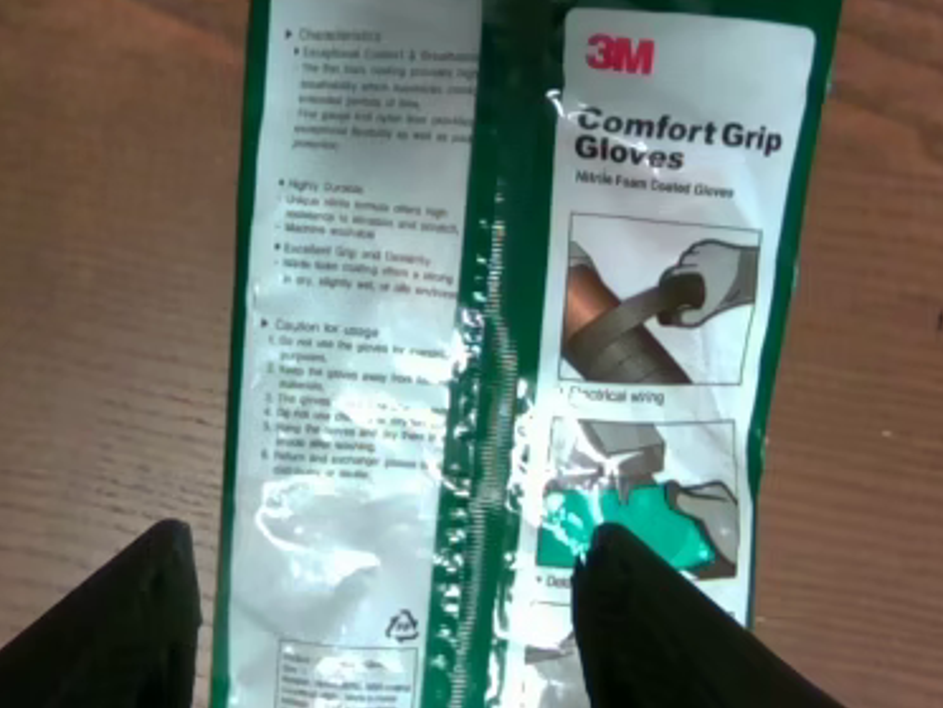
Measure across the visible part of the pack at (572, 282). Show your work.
Physical size ≈ 13.5 cm
Edge pixels: (237, 264), (789, 295)
Size in pixels = sqrt((789 - 237)^2 + (295 - 264)^2) = 553 px
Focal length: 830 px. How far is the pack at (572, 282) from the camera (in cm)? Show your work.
Distance = focal length * physical size / size in pixels = 830 * 13.5 / 553 = 20.3 cm
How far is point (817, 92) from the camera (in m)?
0.193
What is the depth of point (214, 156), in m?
0.204
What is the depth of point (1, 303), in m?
0.207
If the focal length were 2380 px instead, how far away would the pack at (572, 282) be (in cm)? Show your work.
Distance = focal length * physical size / size in pixels = 2380 * 13.5 / 553 = 58.1 cm
